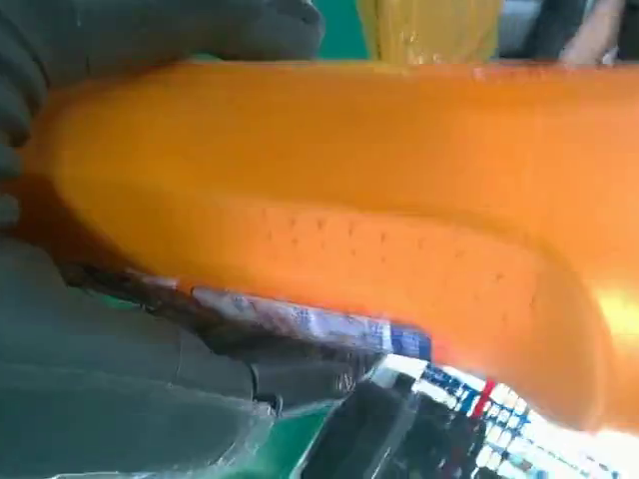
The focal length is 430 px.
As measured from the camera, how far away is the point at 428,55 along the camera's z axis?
0.563 m

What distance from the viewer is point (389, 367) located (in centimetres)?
107.4

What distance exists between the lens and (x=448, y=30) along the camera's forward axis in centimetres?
58.0

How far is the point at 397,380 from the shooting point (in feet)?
3.695

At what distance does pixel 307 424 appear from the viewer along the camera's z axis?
29.41 inches

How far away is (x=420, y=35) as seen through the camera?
525 mm

